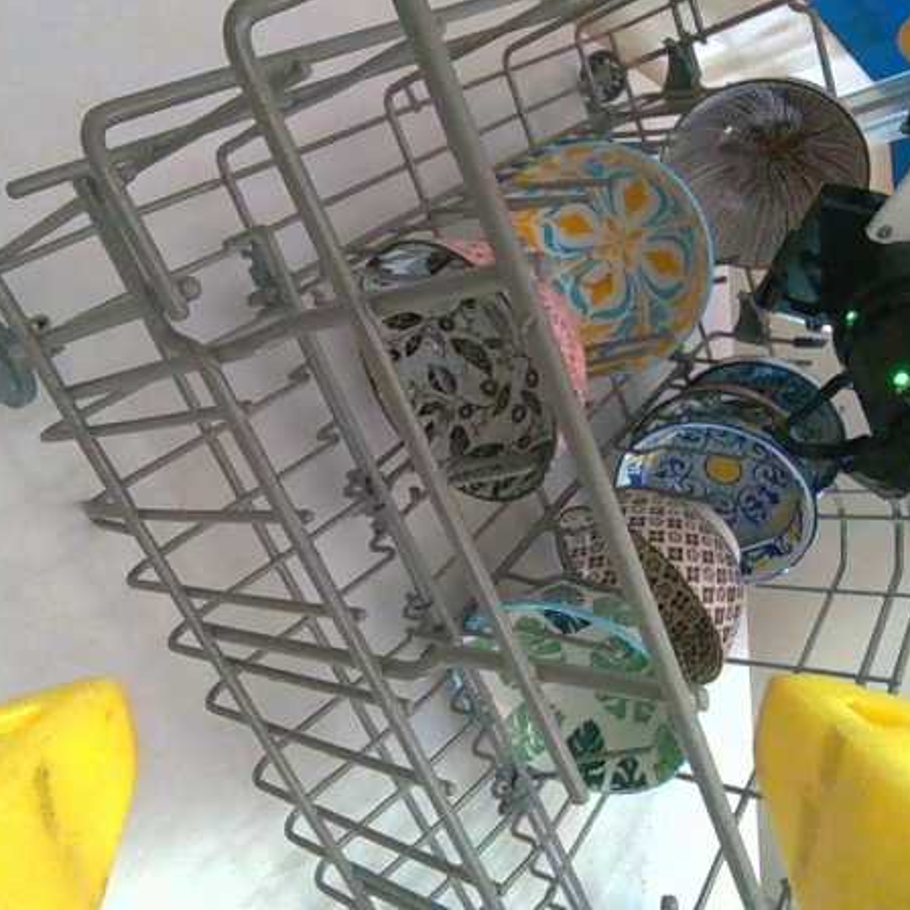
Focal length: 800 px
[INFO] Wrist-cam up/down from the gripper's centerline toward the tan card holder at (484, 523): Not visible
[INFO] pixel of the rack: (391, 159)
